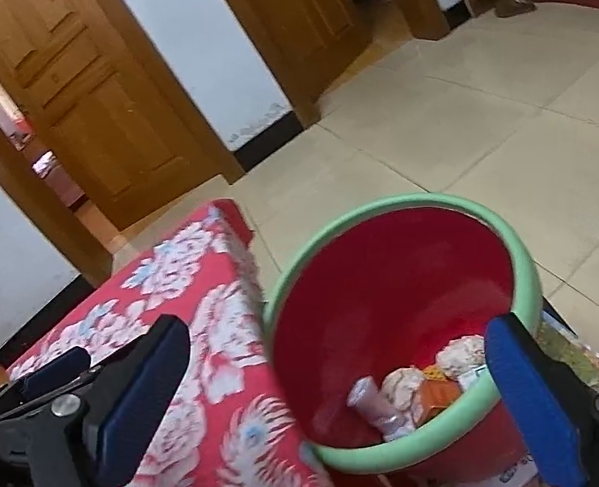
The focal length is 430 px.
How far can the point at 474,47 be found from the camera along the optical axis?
1.725 m

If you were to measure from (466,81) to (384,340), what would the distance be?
143.4 centimetres

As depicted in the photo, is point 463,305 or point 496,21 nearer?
point 463,305

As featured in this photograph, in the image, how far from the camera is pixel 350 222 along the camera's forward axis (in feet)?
1.331

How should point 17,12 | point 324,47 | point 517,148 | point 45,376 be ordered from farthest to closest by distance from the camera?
1. point 324,47
2. point 17,12
3. point 517,148
4. point 45,376

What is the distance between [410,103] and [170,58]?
1.048 meters

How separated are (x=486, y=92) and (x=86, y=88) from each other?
1.854m

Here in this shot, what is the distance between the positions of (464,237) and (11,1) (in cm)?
231.1

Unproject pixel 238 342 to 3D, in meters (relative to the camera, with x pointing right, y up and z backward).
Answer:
(-0.051, -0.082, -0.343)

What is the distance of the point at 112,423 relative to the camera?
0.076 metres

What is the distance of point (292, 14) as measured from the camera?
203.8cm

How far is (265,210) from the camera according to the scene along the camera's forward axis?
1.654m

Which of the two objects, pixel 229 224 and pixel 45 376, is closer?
pixel 45 376

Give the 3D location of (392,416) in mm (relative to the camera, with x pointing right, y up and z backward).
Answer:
(101, -196, -441)

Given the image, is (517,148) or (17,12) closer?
(517,148)

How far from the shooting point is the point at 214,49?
1682 millimetres

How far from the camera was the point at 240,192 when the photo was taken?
6.197ft

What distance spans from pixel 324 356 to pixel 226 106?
1.612 m

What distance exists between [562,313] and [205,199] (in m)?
1.675

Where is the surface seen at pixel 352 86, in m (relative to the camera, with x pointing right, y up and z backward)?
(0.273, 0.825, -2.105)

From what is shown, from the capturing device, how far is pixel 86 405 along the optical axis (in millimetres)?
79

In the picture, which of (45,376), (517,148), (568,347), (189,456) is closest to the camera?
(45,376)

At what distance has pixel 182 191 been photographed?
2.217 m
